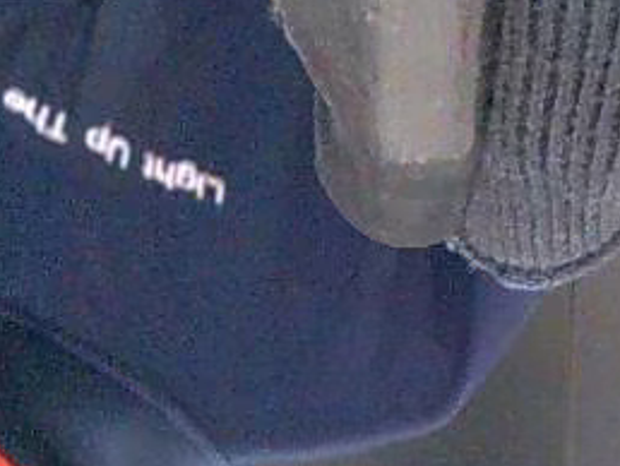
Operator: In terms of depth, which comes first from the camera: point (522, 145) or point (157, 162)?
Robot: point (522, 145)
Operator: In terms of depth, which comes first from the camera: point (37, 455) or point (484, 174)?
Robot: point (484, 174)
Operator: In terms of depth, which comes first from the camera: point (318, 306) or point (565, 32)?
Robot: point (565, 32)
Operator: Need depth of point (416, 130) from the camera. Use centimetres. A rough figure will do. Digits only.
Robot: 7
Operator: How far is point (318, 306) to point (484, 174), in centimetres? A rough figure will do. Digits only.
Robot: 24
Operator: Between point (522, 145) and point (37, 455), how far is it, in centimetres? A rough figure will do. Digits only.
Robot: 21
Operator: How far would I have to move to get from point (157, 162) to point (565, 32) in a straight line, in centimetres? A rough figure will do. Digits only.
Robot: 25
